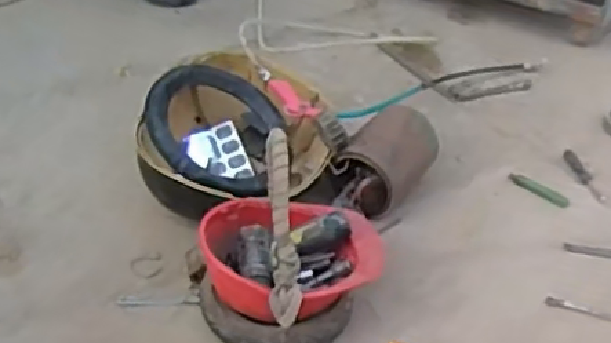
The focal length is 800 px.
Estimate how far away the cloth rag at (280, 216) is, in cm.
110.3
